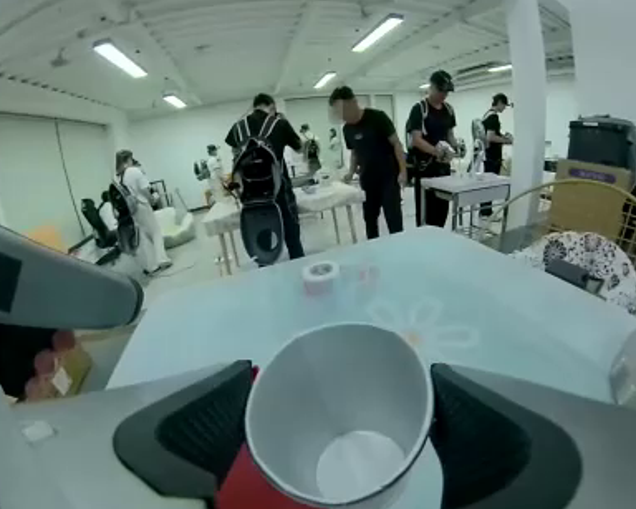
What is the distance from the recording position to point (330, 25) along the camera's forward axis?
8.641 feet

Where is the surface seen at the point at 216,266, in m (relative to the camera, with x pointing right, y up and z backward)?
(-1.190, -0.139, -2.860)

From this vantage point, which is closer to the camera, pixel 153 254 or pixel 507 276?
pixel 507 276

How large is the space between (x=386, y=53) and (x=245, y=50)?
7.738 ft

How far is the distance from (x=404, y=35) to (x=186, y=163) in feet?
16.275

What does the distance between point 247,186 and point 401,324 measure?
1.455 meters

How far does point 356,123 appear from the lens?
5.858 ft

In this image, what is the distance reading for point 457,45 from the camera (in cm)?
299.6

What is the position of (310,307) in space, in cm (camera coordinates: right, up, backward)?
(-1.1, -7.4, -34.7)

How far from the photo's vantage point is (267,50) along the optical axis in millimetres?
3261

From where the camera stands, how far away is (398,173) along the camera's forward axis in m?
1.919

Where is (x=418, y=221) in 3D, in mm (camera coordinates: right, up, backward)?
(944, 312, -2237)

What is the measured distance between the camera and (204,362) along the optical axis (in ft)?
0.910

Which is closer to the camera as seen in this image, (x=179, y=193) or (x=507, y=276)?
(x=507, y=276)

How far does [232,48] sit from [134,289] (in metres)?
4.368

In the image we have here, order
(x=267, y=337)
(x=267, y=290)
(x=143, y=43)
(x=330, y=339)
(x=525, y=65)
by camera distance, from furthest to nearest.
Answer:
1. (x=143, y=43)
2. (x=525, y=65)
3. (x=267, y=290)
4. (x=267, y=337)
5. (x=330, y=339)

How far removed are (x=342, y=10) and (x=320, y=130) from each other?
2863 millimetres

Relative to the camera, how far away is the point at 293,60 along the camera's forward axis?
11.795 ft

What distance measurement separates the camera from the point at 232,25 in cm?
235.4

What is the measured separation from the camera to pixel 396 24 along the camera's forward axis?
82.81 inches

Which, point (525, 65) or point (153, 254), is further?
point (153, 254)

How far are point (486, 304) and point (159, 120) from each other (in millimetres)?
6532

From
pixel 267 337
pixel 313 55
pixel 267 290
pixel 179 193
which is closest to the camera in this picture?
pixel 267 337
